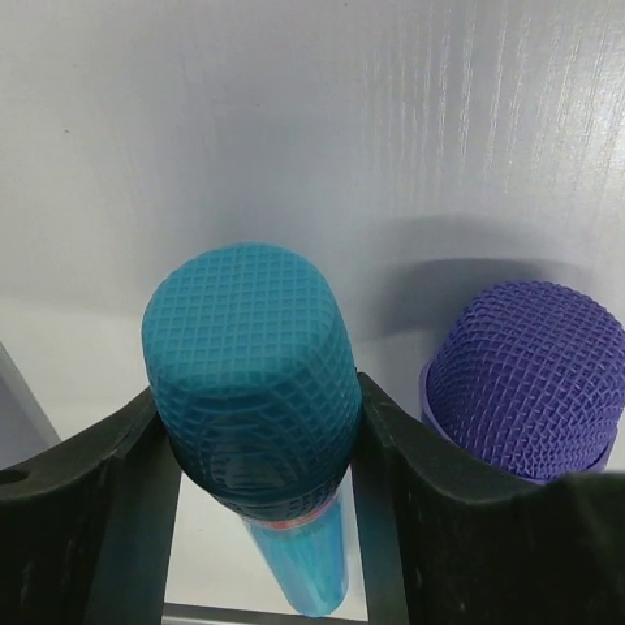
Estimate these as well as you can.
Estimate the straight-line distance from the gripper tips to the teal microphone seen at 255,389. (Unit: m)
0.059
